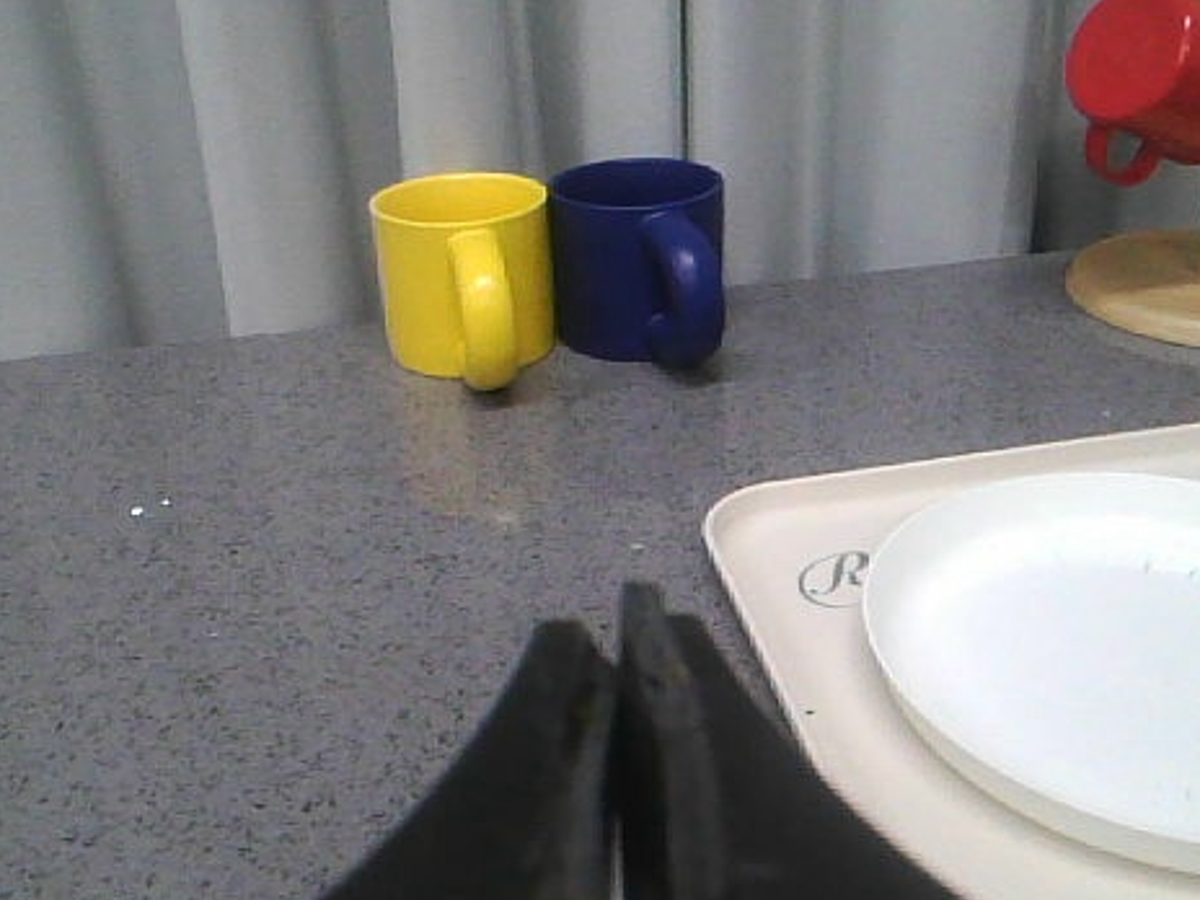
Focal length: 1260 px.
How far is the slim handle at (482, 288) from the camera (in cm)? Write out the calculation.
Physical size ≈ 7.3 cm
Edges: (476, 231), (494, 388)
Apparent size = √((494 − 476)² + (388 − 231)²) = 158 px
Distance from the camera = focal length × physical size ÷ apparent size = 1260 × 7.3 ÷ 158 = 58.2 cm
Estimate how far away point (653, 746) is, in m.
0.094
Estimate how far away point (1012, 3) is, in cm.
67.4
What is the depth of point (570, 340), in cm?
65.3
